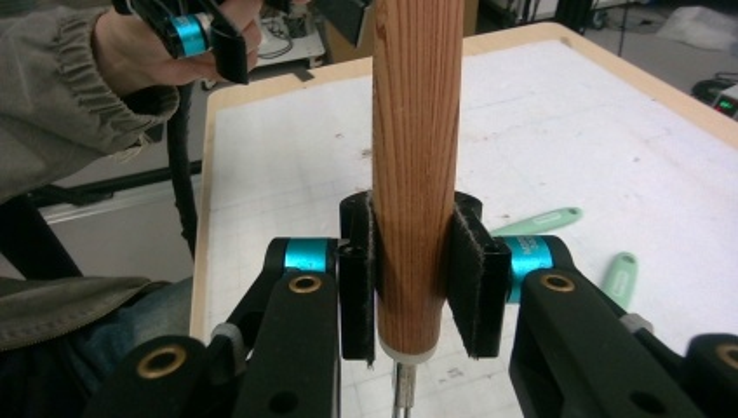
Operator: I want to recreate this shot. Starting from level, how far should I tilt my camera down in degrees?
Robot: 45
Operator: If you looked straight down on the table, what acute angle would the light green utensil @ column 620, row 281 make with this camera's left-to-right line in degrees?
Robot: 55
